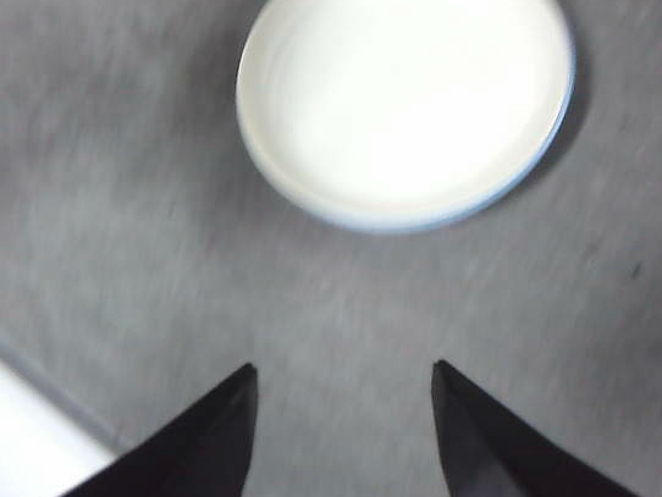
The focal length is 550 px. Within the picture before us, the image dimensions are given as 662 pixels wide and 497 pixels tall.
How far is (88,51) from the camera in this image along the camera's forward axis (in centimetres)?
46.3

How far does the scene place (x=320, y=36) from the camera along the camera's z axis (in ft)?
1.281

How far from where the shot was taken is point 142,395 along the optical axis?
0.364 m

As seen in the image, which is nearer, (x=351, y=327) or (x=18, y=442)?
(x=351, y=327)

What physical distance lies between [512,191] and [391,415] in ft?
0.490

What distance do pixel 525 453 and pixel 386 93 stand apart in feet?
1.037

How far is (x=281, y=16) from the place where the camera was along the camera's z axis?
1.295 ft

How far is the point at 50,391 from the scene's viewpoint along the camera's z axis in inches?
15.25

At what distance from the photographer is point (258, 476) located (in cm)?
32.7

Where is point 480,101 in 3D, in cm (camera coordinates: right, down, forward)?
(9.3, -9.1, 34.1)

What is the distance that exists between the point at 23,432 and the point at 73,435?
0.041 m

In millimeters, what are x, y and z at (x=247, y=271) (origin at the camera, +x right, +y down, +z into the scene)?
(-56, 15, 366)

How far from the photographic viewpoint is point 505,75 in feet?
1.112

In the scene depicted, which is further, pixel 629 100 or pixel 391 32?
pixel 391 32

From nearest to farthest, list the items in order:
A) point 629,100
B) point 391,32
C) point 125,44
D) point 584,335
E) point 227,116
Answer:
point 584,335, point 629,100, point 391,32, point 227,116, point 125,44

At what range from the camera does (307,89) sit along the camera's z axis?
0.384 m

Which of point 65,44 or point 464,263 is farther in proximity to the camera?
point 65,44

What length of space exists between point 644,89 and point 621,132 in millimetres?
30

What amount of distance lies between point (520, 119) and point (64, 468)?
0.365m

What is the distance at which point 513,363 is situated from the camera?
11.78 inches

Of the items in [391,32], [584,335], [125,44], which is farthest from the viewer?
[125,44]

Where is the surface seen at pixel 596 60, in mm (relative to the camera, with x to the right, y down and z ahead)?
(161, -114, 333)

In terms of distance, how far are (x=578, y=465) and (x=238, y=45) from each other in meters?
0.403
